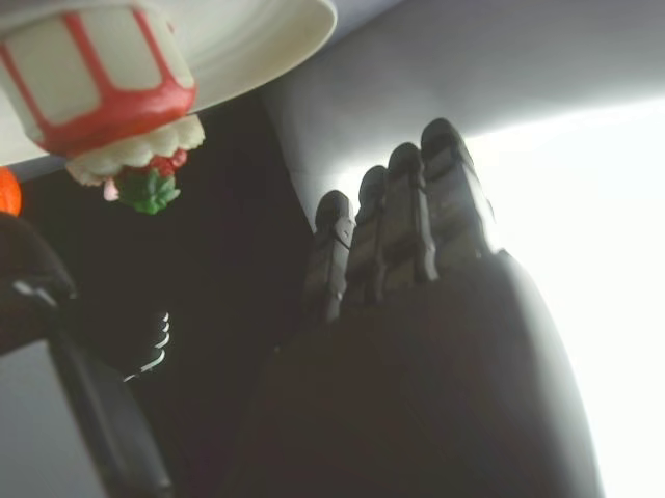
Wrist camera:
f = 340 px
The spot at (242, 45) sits 196 mm from the camera.
